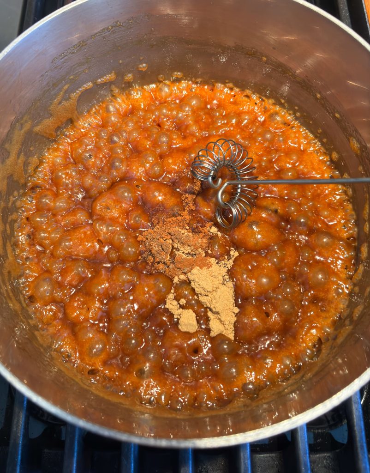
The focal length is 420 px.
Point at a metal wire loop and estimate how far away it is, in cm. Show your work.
Location: (238, 173)
Opposite edges: (216, 141), (241, 221)
Apparent size = √((241 - 216)² + (221 - 141)²) = 84 px
Physical size ≈ 4.7 cm
Depth = focal length × physical size / apparent size = 420 × 4.7 / 84 = 23.5 cm
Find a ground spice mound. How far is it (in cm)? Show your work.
Location: (209, 296)
Opposite edges: (195, 330), (231, 250)
Apparent size = √((231 - 195)² + (330 - 250)²) = 88 px
Physical size ≈ 4.5 cm
Depth = focal length × physical size / apparent size = 420 × 4.5 / 88 = 21.5 cm
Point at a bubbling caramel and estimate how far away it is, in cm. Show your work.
Location: (159, 208)
Opposite edges: (20, 203), (349, 293)
Apparent size = √((349 - 20)² + (293 - 203)²) = 341 px
Physical size ≈ 18.7 cm
Depth = focal length × physical size / apparent size = 420 × 18.7 / 341 = 23.0 cm
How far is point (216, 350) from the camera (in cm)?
21.4
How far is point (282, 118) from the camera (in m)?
0.269
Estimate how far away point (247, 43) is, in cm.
24.9
